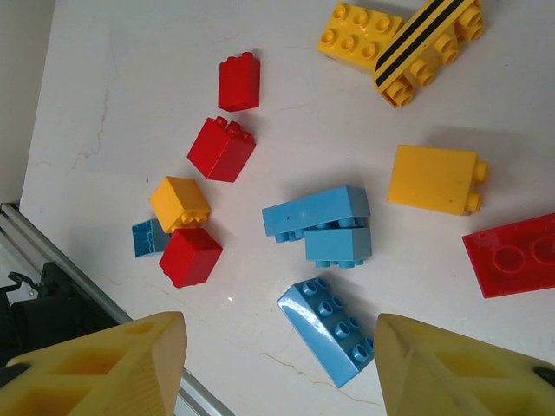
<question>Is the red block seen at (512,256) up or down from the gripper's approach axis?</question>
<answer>down</answer>
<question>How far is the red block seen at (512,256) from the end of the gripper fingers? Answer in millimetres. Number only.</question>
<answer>130</answer>
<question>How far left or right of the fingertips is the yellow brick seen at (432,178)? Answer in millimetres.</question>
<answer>right 77</answer>
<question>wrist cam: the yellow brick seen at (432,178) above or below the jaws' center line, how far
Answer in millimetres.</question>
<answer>up 8</answer>
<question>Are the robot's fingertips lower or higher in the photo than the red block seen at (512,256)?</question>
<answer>lower</answer>
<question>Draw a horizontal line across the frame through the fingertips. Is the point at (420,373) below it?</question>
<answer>yes</answer>
